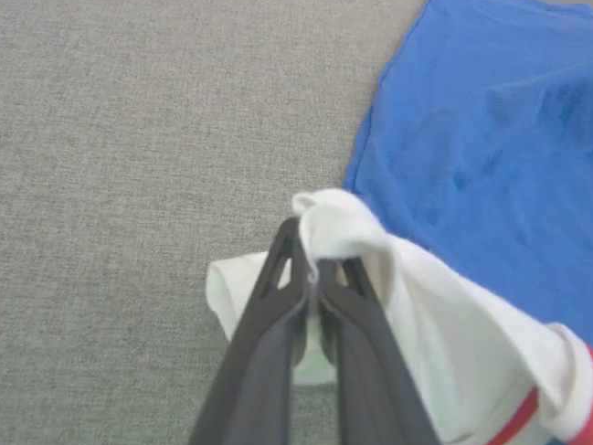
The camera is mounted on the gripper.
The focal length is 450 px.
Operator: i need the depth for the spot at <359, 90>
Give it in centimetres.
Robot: Roughly 23.1 cm.
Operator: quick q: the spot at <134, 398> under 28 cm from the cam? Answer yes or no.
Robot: Yes.
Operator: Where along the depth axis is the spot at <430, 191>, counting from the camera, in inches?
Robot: Roughly 7.5 in.
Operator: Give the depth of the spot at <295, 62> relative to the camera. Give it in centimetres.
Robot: Roughly 23.7 cm.
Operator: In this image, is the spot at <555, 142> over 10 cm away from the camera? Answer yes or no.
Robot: Yes.
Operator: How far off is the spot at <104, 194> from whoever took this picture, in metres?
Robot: Roughly 0.177 m.
